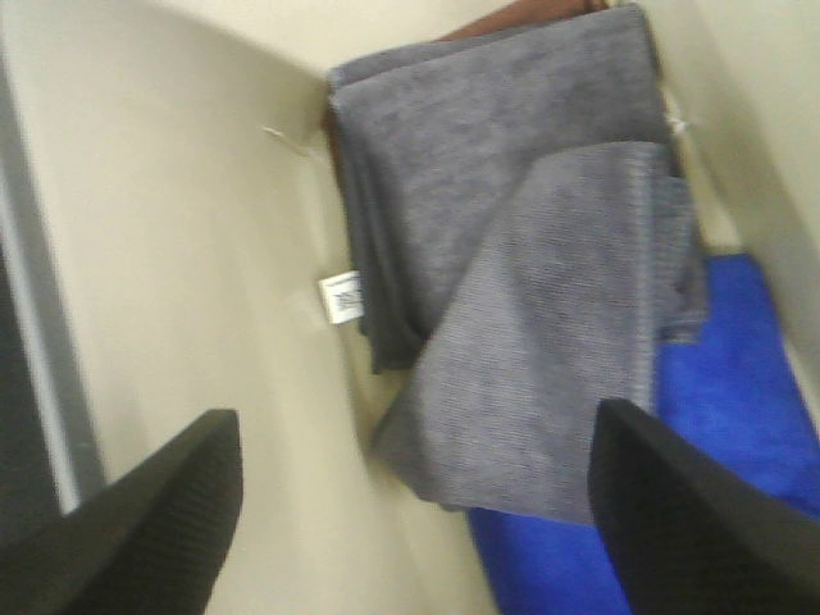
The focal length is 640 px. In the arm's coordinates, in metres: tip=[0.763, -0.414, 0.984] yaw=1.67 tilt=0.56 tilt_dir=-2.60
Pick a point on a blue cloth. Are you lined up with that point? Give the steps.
Blue cloth: pixel (718, 423)
Going straight down, the gripper lands at: (506, 405)
Offset right in the picture ≈ 0.097 m
Offset up in the picture ≈ -0.008 m
Picture right, in the arm's axes = (cos(yaw), sin(yaw)) = (cos(1.67), sin(1.67)) = (-0.099, 0.995)
Picture up, in the arm's axes = (-sin(yaw), cos(yaw)) = (-0.995, -0.099)
Move = offset right × picture right + offset up × picture up = 0.097 × (-0.099, 0.995) + (-0.008) × (-0.995, -0.099) = (-0.002, 0.097) m
Target = tip + move = (0.763, -0.414) + (-0.002, 0.097) = (0.761, -0.317) m
Distance to move = √((-0.002)² + 0.097²) = 0.097 m
Lined up (within 0.02 m)? 0.097 ≥ 0.02, so no
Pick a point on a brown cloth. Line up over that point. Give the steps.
Brown cloth: pixel (513, 19)
Going straight down, the gripper lands at: (506, 405)
Offset right in the picture ≈ 0.006 m
Offset up in the picture ≈ 0.208 m
Picture right, in the arm's axes = (cos(yaw), sin(yaw)) = (cos(1.67), sin(1.67)) = (-0.099, 0.995)
Picture up, in the arm's axes = (-sin(yaw), cos(yaw)) = (-0.995, -0.099)
Move = offset right × picture right + offset up × picture up = 0.006 × (-0.099, 0.995) + 0.208 × (-0.995, -0.099) = (-0.208, -0.015) m
Target = tip + move = (0.763, -0.414) + (-0.208, -0.015) = (0.555, -0.429) m
Distance to move = √((-0.208)² + (-0.015)²) = 0.209 m
Lined up to begin with (within 0.02 m)? 0.209 ≥ 0.02, so no
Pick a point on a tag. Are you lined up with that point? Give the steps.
Tag: pixel (341, 295)
Going straight down, the gripper lands at: (506, 405)
Offset right in the picture ≈ -0.095 m
Offset up in the picture ≈ 0.059 m
Picture right, in the arm's axes = (cos(yaw), sin(yaw)) = (cos(1.67), sin(1.67)) = (-0.099, 0.995)
Picture up, in the arm's axes = (-sin(yaw), cos(yaw)) = (-0.995, -0.099)
Move = offset right × picture right + offset up × picture up = -0.095 × (-0.099, 0.995) + 0.059 × (-0.995, -0.099) = (-0.049, -0.100) m
Target = tip + move = (0.763, -0.414) + (-0.049, -0.100) = (0.714, -0.514) m
Distance to move = √((-0.049)² + (-0.100)²) = 0.111 m
Lined up (within 0.02 m)? 0.111 ≥ 0.02, so no
